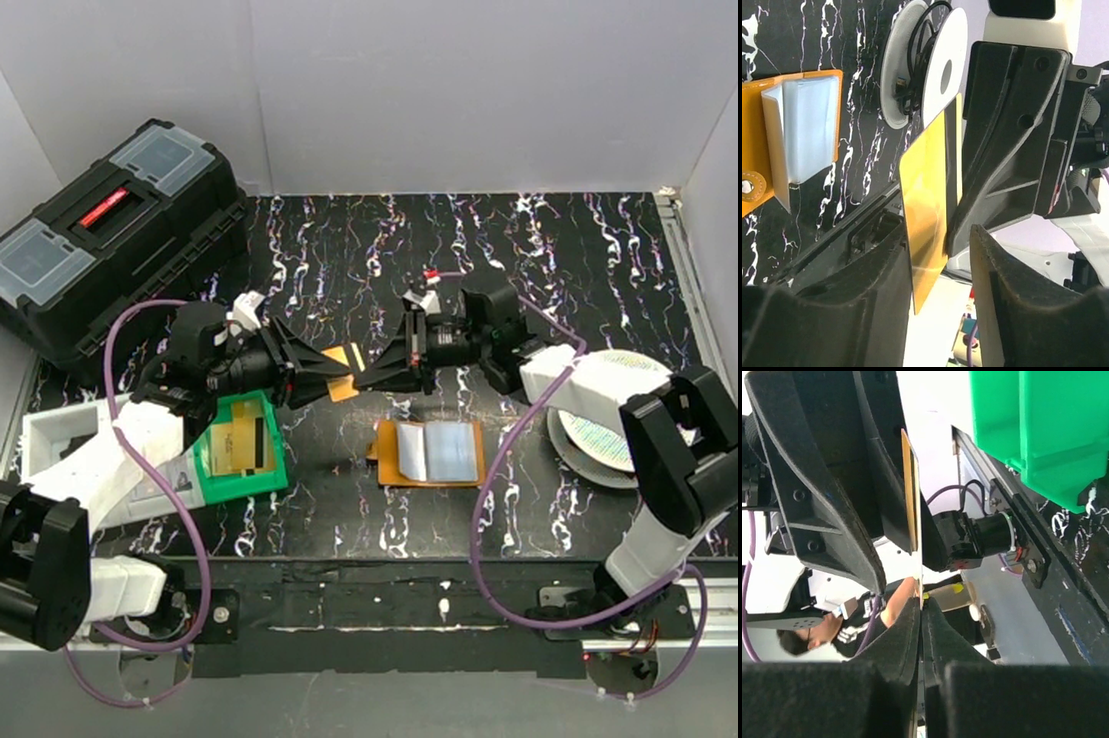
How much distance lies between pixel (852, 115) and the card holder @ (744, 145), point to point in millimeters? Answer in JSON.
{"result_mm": 183}

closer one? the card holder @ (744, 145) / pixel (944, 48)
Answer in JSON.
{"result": "card holder @ (744, 145)"}

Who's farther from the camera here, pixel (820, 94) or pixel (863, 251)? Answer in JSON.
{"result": "pixel (863, 251)"}

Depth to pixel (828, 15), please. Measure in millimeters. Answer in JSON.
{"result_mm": 315}

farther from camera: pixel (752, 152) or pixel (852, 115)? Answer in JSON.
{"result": "pixel (852, 115)"}

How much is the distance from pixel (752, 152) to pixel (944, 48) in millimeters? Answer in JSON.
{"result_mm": 310}

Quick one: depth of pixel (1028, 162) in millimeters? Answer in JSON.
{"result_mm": 196}

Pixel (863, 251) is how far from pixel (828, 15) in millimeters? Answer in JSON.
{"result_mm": 366}

